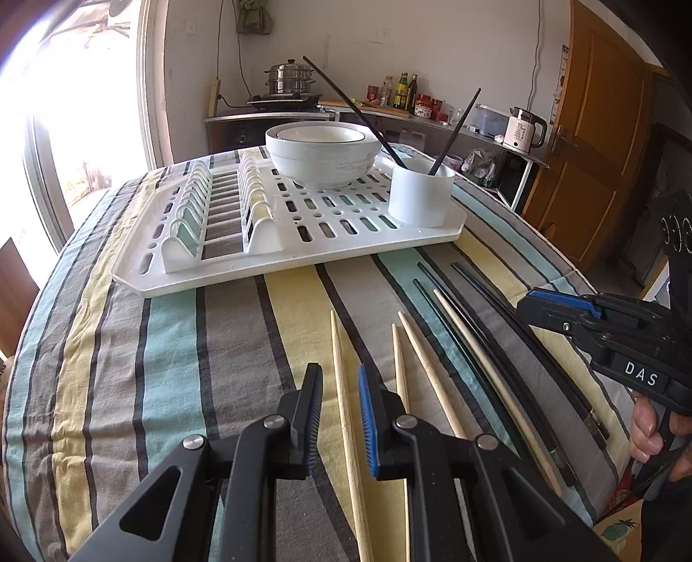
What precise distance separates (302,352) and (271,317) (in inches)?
1.50

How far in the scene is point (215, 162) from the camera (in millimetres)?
419

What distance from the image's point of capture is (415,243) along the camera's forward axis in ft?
0.792

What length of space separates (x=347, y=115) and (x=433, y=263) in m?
1.266

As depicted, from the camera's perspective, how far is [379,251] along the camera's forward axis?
23.4cm

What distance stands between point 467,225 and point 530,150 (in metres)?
1.214

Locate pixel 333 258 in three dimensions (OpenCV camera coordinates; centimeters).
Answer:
(-0.8, -3.7, 22.0)

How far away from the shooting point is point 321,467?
0.397ft

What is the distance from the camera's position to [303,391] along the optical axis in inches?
3.84

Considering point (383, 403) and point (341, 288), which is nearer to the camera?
point (383, 403)

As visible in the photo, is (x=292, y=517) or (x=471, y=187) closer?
(x=292, y=517)

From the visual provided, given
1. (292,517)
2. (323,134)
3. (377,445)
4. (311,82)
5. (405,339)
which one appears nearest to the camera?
(377,445)

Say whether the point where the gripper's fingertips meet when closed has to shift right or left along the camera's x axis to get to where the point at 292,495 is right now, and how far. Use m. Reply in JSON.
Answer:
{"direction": "left", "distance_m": 0.025}

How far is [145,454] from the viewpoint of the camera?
0.105 meters

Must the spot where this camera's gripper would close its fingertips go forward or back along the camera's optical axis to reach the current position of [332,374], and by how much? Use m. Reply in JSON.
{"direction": "forward", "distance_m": 0.030}

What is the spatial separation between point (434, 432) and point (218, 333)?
15.4 centimetres

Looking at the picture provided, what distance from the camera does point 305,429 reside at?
0.077 metres

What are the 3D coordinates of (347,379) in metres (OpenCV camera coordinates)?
(0.003, 0.047, 0.159)

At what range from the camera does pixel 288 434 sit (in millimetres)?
75

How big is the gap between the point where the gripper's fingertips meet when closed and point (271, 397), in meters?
0.049

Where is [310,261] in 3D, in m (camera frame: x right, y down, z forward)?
(-0.026, -0.033, 0.214)

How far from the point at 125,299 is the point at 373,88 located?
5.516ft

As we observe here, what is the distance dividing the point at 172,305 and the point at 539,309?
26.7cm

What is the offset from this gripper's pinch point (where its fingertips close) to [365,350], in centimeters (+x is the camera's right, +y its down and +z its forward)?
(1.5, -0.3, 4.4)

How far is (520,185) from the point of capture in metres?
1.072

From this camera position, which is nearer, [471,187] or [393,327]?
[393,327]

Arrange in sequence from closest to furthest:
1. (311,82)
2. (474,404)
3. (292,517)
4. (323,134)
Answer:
(292,517), (474,404), (323,134), (311,82)
